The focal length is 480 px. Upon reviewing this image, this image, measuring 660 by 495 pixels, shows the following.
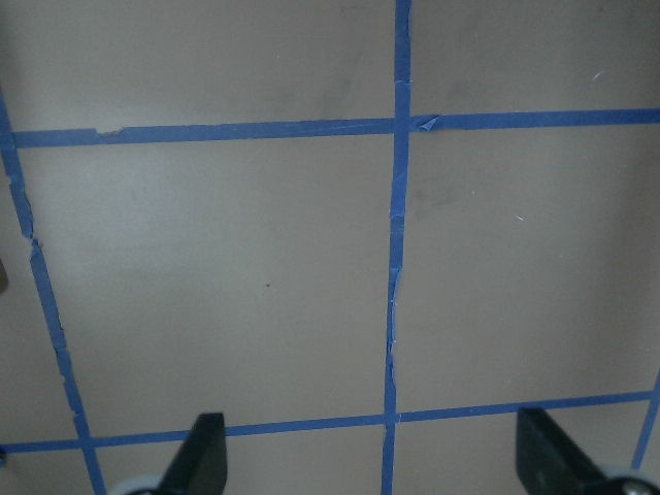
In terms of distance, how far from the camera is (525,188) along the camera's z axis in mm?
329

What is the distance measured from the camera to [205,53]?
279 millimetres

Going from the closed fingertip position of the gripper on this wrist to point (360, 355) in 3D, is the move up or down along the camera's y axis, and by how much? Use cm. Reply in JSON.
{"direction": "down", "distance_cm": 2.4}

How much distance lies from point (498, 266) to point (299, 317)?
15.0cm

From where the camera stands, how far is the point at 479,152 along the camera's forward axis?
1.039 feet

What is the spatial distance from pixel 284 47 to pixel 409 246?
15.4 cm

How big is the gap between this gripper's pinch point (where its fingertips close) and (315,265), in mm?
184

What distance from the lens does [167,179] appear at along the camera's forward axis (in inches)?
11.99

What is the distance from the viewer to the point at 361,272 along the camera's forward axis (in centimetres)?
34.2

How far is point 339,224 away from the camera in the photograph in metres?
0.327

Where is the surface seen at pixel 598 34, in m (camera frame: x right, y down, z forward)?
(0.166, -0.133, 0.295)

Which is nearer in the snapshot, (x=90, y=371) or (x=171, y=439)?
(x=90, y=371)

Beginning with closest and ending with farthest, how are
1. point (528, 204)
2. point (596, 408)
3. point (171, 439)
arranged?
point (528, 204) → point (171, 439) → point (596, 408)

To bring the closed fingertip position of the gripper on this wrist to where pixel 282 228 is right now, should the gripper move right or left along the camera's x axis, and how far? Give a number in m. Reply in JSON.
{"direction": "left", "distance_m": 0.046}

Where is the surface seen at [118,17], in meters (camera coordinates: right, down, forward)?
(-0.120, -0.131, 0.268)

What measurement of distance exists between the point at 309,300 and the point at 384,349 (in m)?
0.072

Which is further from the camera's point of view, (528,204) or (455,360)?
(455,360)

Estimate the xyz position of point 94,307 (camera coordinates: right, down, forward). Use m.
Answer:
(-0.165, 0.041, 0.333)

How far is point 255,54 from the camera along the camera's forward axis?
0.282 meters

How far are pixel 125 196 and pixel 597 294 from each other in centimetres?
34.9

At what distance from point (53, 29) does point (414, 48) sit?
8.16 inches

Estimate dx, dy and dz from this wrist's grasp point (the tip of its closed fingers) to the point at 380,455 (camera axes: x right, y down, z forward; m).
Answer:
(0.029, 0.119, 0.249)

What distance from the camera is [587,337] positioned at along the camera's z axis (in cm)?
38.2

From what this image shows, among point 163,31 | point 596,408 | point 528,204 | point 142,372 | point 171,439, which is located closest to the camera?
point 163,31

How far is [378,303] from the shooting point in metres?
0.353

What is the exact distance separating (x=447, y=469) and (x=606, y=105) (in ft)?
1.049

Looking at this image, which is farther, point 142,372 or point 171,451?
point 171,451
